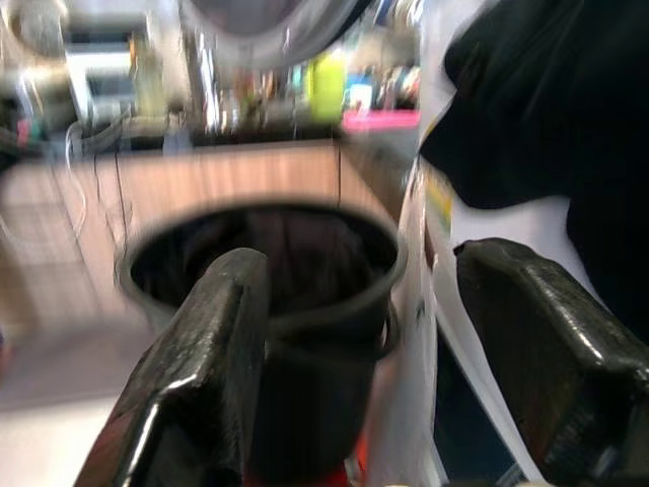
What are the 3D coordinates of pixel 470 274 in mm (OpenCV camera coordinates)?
(33, 8, 94)

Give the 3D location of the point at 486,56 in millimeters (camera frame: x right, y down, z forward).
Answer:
(75, -86, 191)

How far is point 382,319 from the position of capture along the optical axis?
39.2 centimetres

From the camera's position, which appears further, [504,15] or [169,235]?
[169,235]

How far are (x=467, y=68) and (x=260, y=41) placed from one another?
0.268 meters

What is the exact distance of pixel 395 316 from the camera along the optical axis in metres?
0.382

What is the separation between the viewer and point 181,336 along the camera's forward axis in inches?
2.50

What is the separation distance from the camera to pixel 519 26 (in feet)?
0.566

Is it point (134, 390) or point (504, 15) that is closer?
point (134, 390)

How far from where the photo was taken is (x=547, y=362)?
6.7 cm

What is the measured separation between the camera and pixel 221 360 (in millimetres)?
60

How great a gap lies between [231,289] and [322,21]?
0.360 m

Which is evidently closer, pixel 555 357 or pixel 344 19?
pixel 555 357

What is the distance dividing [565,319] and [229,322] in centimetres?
5.3

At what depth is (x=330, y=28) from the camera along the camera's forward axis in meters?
0.373

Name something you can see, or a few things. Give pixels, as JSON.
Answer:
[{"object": "black laundry bucket", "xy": [275, 273]}]

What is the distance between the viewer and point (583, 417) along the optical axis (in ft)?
0.199

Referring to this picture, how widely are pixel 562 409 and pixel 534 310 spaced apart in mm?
15
